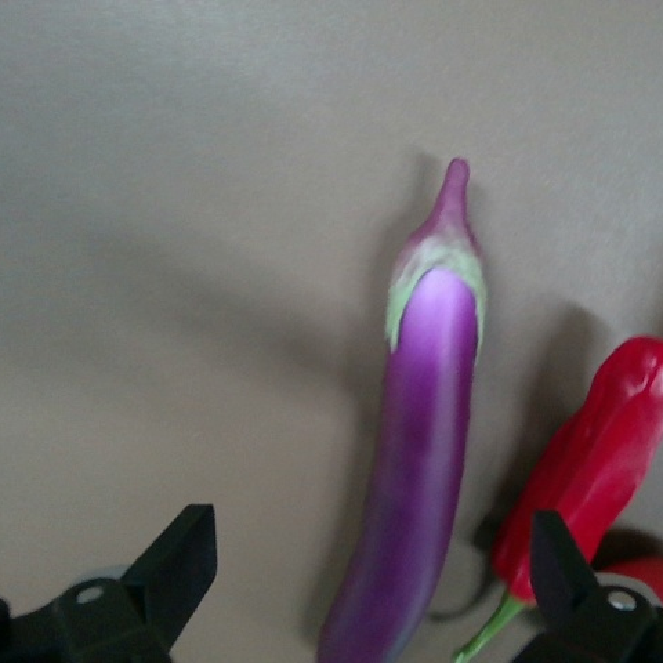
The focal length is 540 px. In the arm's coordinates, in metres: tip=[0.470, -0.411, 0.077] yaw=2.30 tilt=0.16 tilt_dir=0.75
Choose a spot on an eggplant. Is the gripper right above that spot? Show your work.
Eggplant: pixel (426, 456)
Spot straight below the gripper: (381, 456)
Gap right in the image: about 0.018 m
Gap up in the image: about 0.003 m
Image right, in the arm's axes = (cos(yaw), sin(yaw)) = (cos(2.30), sin(2.30)) = (-0.666, 0.746)
Image up, in the arm's axes = (-sin(yaw), cos(yaw)) = (-0.746, -0.666)
Move = gap right * image right + gap up * image up = 0.018 * (-0.666, 0.746) + 0.003 * (-0.746, -0.666) = (-0.014, 0.011) m
Target = tip + move = (0.470, -0.411) + (-0.014, 0.011) = (0.456, -0.400) m
Length of the move = sqrt((-0.014)^2 + 0.011^2) = 0.018 m
Lined up (within 0.02 m)? 0.018 < 0.02, so yes
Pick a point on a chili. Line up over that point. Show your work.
Chili: pixel (605, 456)
Spot straight below the gripper: (381, 456)
Gap right in the image: about 0.086 m
Gap up in the image: about 0.005 m
Image right, in the arm's axes = (cos(yaw), sin(yaw)) = (cos(2.30), sin(2.30)) = (-0.666, 0.746)
Image up, in the arm's axes = (-sin(yaw), cos(yaw)) = (-0.746, -0.666)
Move = gap right * image right + gap up * image up = 0.086 * (-0.666, 0.746) + 0.005 * (-0.746, -0.666) = (-0.061, 0.061) m
Target = tip + move = (0.470, -0.411) + (-0.061, 0.061) = (0.409, -0.350) m
Length of the move = sqrt((-0.061)^2 + 0.061^2) = 0.086 m
Already lined up (within 0.02 m)? 0.086 >= 0.02, so no
